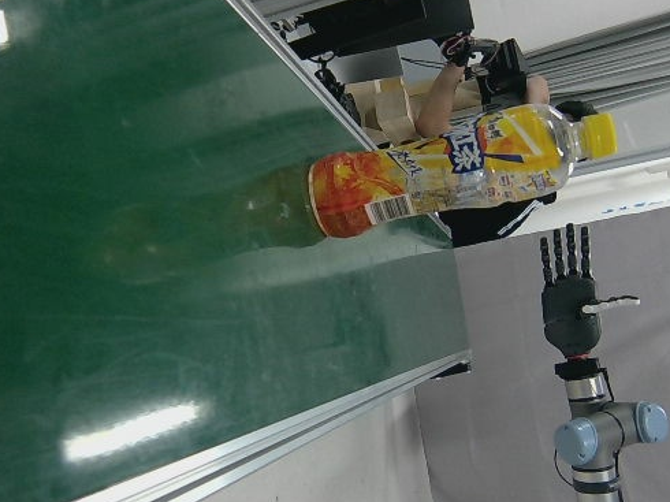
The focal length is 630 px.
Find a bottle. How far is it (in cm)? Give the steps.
Position in the image: (514, 153)
Opposite edges: (455, 127), (471, 206)
Size in pixels = √((471 − 455)² + (206 − 127)²) = 81 px
Actual size ≈ 6.3 cm
Depth = focal length × actual size ÷ size in pixels = 630 × 6.3 ÷ 81 = 49.0 cm
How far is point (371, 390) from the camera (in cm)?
55.8
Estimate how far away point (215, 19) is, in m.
0.354
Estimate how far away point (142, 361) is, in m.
0.228
